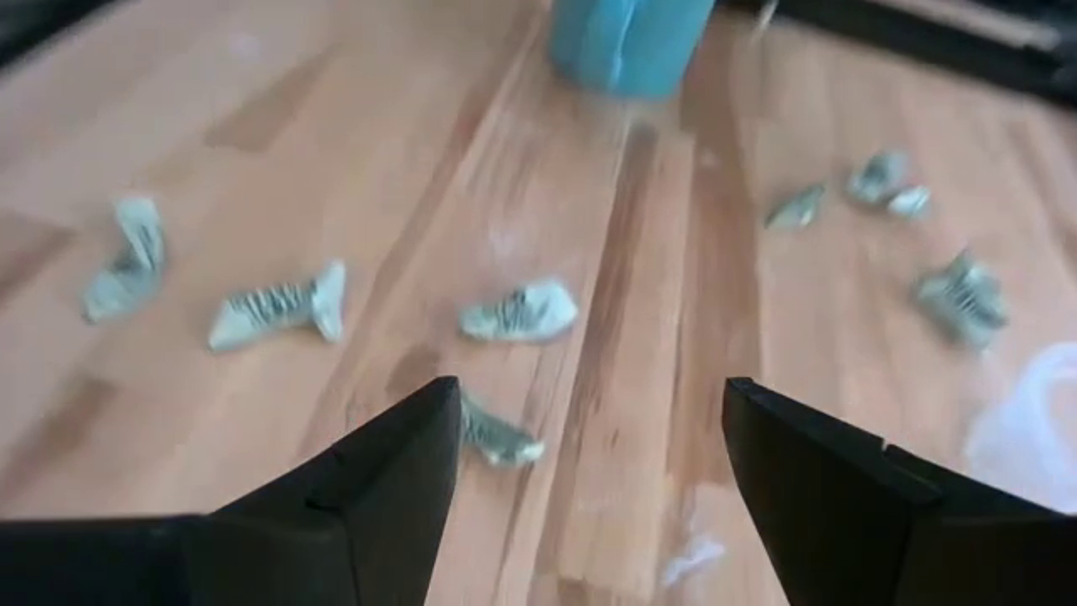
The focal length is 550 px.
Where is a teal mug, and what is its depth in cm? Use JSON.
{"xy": [623, 41], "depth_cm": 31.4}
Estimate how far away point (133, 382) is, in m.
0.198
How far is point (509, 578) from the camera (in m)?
0.186
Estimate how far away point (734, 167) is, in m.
0.349
